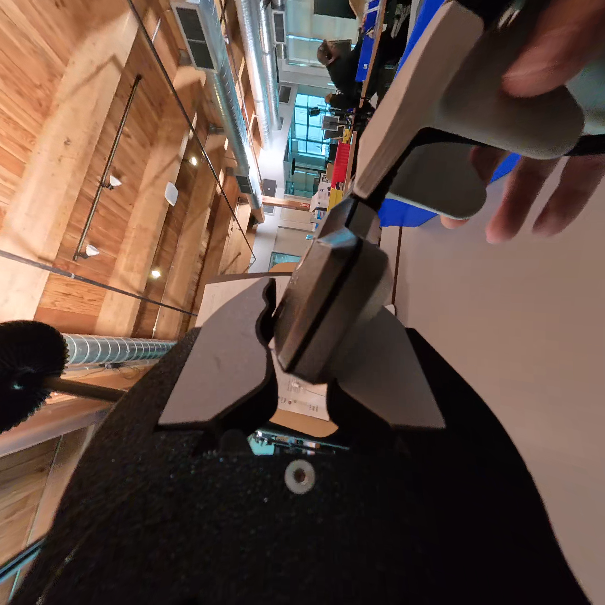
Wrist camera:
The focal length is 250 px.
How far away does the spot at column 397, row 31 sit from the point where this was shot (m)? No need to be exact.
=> 2.76m
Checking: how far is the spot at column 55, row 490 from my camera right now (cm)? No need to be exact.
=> 282cm
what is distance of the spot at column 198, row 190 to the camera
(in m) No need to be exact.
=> 4.84m
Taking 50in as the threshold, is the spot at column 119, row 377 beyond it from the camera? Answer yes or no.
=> yes
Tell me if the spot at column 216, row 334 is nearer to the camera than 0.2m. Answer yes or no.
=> yes
